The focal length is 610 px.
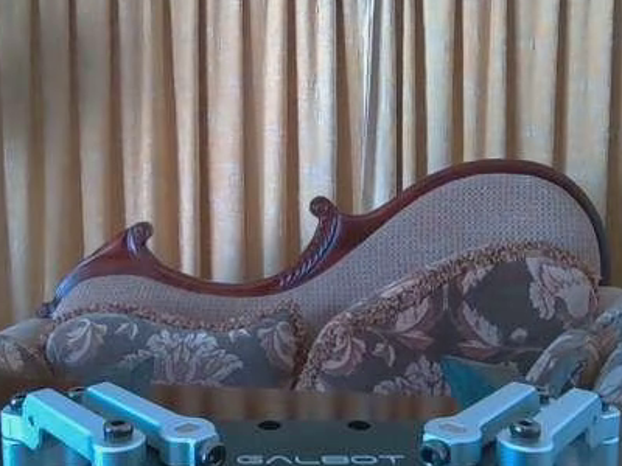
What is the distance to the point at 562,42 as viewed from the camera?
89.79 inches

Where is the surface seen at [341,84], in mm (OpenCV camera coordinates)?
(112, -560, 2297)

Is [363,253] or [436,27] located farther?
[436,27]

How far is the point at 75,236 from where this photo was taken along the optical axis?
245.4 centimetres

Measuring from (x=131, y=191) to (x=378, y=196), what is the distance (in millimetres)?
979

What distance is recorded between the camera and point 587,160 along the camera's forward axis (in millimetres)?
2293

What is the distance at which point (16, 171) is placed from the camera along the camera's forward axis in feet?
7.939

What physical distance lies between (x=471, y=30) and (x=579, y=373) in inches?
60.14

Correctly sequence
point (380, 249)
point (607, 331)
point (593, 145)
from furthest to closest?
point (593, 145), point (380, 249), point (607, 331)

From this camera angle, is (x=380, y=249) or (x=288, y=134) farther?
(x=288, y=134)

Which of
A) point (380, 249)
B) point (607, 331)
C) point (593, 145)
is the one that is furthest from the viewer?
point (593, 145)

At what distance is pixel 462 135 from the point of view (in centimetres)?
234.5

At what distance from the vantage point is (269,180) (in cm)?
235.5

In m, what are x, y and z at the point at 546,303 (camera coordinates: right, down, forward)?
(0.561, 0.169, 1.494)

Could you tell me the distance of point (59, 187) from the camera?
7.968 feet

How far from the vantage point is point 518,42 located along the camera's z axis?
2292 mm

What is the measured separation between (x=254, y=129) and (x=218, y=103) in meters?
0.173

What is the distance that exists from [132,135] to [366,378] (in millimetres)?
1429

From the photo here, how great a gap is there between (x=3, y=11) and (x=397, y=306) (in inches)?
77.91

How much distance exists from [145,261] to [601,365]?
50.14 inches

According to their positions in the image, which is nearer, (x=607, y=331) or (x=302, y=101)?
(x=607, y=331)

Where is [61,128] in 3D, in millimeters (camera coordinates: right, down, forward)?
(-1010, -426, 2397)

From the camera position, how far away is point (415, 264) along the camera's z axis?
174.2 centimetres
